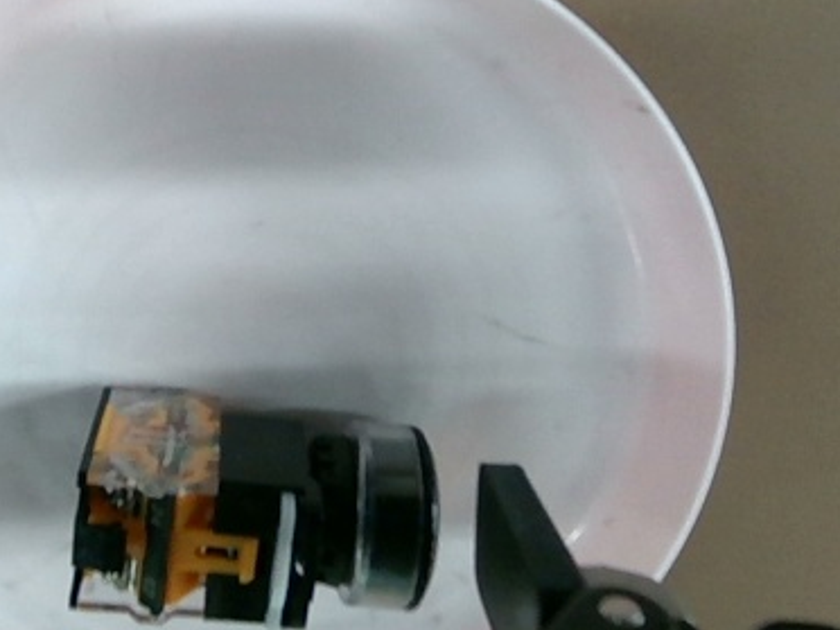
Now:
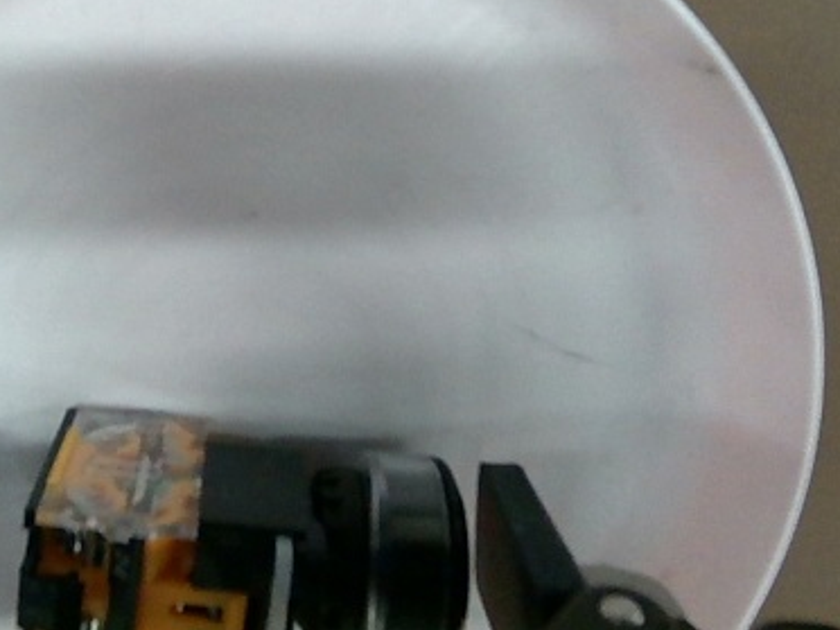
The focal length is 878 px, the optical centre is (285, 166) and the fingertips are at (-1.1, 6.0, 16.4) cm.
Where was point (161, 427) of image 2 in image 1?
[183, 403]
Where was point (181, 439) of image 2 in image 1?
[201, 412]
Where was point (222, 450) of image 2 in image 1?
[235, 421]
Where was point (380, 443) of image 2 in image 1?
[366, 415]
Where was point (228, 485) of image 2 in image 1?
[241, 450]
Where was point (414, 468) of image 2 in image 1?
[394, 435]
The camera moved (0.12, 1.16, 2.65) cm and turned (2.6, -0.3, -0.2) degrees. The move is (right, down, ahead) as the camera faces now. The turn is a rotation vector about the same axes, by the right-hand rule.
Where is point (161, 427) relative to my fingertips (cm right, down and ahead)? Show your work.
In image 1: (183, 403)
Lens distortion: small
Without the rotation = (183, 403) rotated by (-2.6, 0.3, 0.2) degrees = (185, 446)
Disparity in x = 185 - 161 = 24 px
Pixels from centre = 185 - 285 = -100 px
Depth = (focal length * move right - pixels from centre * move ahead) / disparity = (878 * 0.12 - (-100) * 2.65) / 24 = (105.36 - (-265)) / 24 = 370.36 / 24 = 15.4 cm
Right of the camera = (x - centre x) * depth / focal length = (161 - 285) * 15.4 / 878 = -2.2 cm
Down from the camera = (y - centre y) * depth / focal length = (427 - 166) * 15.4 / 878 = 4.6 cm
From the fingertips = (right, down, depth) - fingertips = (-2.2, 4.6, 15.4) - (-1.1, 6.0, 16.4) = (-1.1, -1.4, -1.0) cm
Between the fingers? maybe
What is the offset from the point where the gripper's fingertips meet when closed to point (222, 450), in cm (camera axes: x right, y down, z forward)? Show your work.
In image 1: (235, 421)
Lens distortion: small
Without the rotation = (235, 421) rotated by (-2.6, 0.3, 0.2) degrees = (238, 465)
Disparity in x = 238 - 222 = 16 px
Pixels from centre = 238 - 285 = -47 px
Depth = (focal length * move right - pixels from centre * move ahead) / disparity = (878 * 0.12 - (-47) * 2.65) / 16 = (105.36 - (-124.55)) / 16 = 229.91 / 16 = 14.4 cm
Right of the camera = (x - centre x) * depth / focal length = (222 - 285) * 14.4 / 878 = -1.0 cm
Down from the camera = (y - centre y) * depth / focal length = (450 - 166) * 14.4 / 878 = 4.7 cm
From the fingertips = (right, down, depth) - fingertips = (-1.0, 4.7, 14.4) - (-1.1, 6.0, 16.4) = (0.1, -1.3, -2.0) cm
Between the fingers? maybe
